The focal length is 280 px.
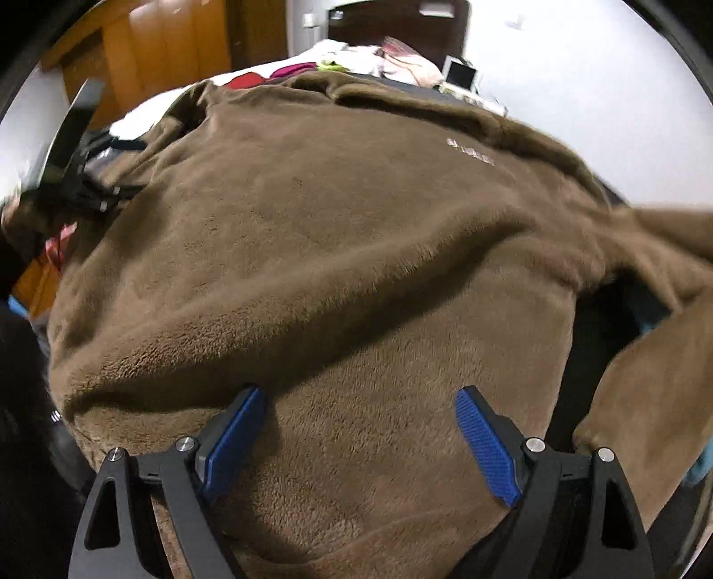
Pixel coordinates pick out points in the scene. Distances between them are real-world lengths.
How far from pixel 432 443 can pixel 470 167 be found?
22.6 centimetres

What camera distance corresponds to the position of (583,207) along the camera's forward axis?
199 mm

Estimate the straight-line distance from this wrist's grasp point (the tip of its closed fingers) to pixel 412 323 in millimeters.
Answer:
40

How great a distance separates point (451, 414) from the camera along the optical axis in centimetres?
11.0

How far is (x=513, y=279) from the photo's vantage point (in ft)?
0.476

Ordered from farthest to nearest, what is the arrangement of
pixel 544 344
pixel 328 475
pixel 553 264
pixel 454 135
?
pixel 454 135
pixel 553 264
pixel 544 344
pixel 328 475

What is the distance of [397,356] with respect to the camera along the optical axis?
12.2 centimetres

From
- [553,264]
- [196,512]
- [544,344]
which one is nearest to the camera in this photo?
[196,512]

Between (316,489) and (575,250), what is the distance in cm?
22.9

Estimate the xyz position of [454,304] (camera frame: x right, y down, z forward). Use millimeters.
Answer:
(49, -5, 136)

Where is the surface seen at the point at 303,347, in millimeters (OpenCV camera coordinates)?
(-23, 14, 112)

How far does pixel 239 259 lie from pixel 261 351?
5.7cm

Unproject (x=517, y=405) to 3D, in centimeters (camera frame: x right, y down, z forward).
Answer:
(7.5, 4.4, 11.1)

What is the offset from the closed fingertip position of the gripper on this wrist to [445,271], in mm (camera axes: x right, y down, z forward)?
(46, -60, 15)

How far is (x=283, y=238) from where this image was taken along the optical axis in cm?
14.3

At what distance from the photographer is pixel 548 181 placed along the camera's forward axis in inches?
8.82

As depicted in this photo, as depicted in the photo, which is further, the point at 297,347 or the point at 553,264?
the point at 553,264

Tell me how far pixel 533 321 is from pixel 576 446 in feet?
0.248

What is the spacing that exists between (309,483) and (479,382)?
0.087 meters

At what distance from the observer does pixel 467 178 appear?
0.194m

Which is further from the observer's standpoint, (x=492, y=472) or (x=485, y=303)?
(x=485, y=303)

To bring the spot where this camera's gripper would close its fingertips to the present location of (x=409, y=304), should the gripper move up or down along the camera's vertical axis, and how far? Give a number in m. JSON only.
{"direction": "up", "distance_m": 0.042}

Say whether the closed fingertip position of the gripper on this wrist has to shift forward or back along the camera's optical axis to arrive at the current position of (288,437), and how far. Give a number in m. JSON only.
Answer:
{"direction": "back", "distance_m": 0.030}

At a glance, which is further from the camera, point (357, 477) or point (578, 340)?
point (578, 340)

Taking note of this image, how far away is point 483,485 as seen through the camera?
93 millimetres

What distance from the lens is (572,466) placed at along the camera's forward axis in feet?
0.177
